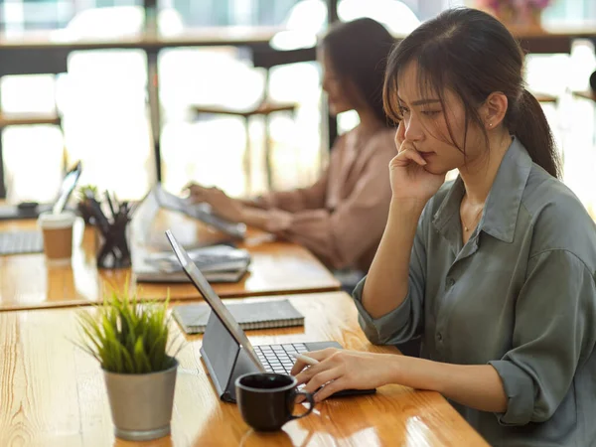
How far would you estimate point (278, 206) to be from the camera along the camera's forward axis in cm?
299

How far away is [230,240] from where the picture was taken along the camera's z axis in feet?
8.10

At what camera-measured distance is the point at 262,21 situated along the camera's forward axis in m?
7.11

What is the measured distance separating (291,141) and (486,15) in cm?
547

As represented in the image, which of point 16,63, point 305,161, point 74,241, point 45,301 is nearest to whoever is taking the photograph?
point 45,301

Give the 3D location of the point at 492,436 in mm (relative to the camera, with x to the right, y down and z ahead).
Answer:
(317, 347, 1469)

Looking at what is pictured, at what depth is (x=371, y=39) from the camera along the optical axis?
2.63m

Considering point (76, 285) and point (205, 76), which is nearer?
point (76, 285)

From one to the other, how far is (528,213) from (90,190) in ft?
4.28

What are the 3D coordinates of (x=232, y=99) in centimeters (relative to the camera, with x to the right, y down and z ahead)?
(-51, -97, 705)

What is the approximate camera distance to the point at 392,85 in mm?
1529

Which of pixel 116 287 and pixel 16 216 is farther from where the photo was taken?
pixel 16 216

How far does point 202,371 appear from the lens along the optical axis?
1.42m

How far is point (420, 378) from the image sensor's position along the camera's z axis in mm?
1320

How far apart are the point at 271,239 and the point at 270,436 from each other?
1403 millimetres

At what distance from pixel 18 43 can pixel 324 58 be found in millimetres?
3317

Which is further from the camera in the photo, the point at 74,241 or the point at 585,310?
the point at 74,241

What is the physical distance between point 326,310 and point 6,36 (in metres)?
4.63

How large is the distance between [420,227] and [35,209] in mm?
1561

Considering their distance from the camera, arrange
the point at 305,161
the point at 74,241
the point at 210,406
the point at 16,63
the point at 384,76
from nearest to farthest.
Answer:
1. the point at 210,406
2. the point at 384,76
3. the point at 74,241
4. the point at 16,63
5. the point at 305,161

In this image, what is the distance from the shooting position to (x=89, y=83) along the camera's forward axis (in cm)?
721

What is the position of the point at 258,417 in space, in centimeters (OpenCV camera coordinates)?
(-5, 25, 114)

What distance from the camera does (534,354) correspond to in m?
1.34
